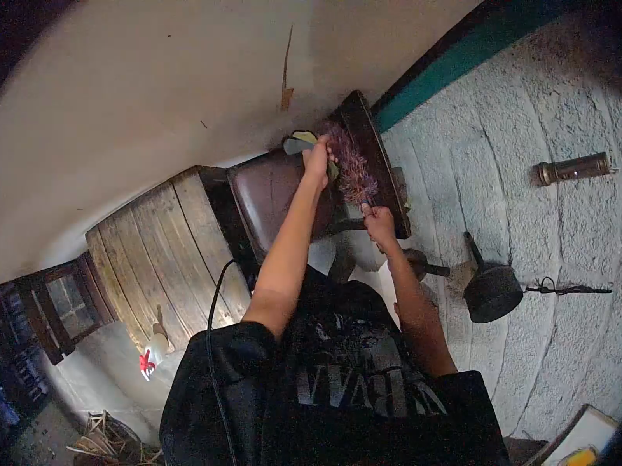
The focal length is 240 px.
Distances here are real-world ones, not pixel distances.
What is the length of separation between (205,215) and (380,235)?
55.4 centimetres

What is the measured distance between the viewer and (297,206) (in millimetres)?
433

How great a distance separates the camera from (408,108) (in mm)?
695

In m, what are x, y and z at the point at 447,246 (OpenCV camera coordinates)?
(0.511, 0.047, 0.786)

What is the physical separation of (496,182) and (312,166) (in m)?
0.478

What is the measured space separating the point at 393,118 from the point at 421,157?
0.190 metres

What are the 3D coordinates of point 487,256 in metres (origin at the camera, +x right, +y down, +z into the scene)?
(0.530, 0.067, 0.567)

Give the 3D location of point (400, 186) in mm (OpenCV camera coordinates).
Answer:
(332, -171, 824)

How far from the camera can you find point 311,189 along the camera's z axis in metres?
0.452

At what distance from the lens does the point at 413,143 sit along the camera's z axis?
777 mm

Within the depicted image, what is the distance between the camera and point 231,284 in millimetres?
779

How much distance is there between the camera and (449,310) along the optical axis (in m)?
0.864

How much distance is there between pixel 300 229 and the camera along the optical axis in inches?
16.40

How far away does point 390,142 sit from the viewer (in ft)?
3.097

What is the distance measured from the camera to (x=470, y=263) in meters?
0.666
